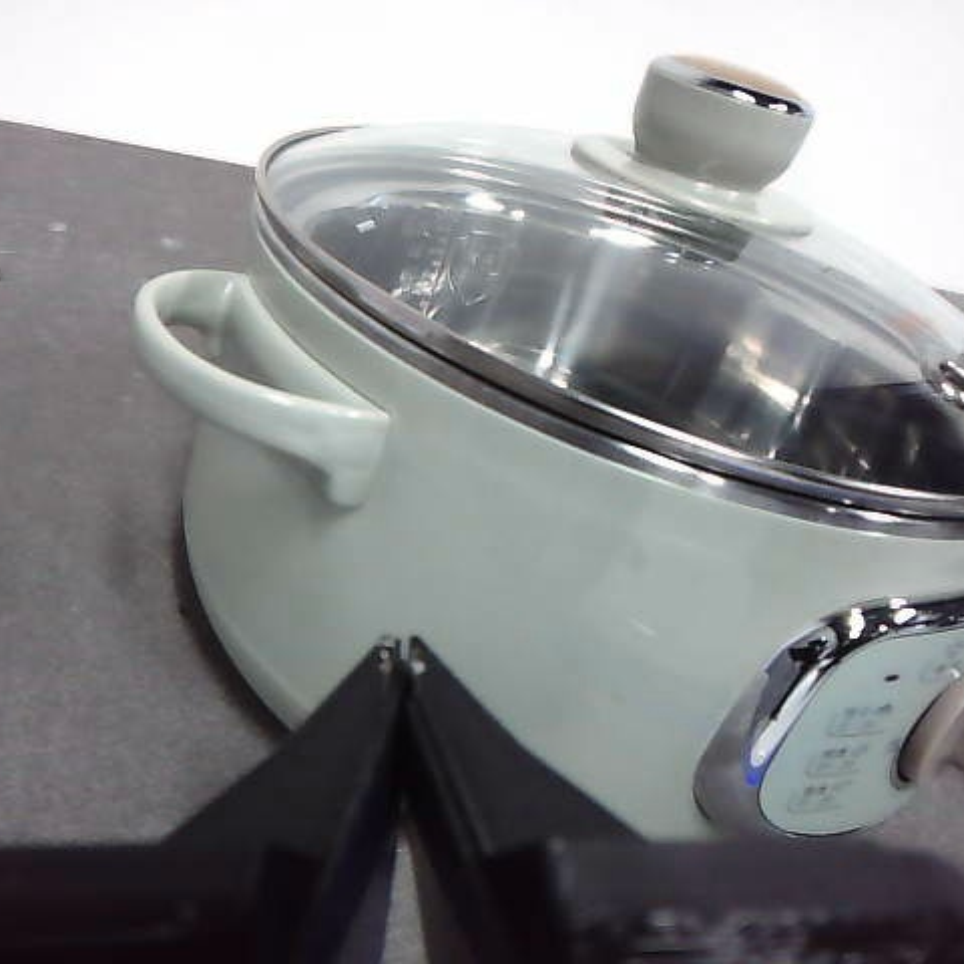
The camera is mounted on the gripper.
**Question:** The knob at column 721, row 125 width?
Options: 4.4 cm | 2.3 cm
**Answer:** 4.4 cm

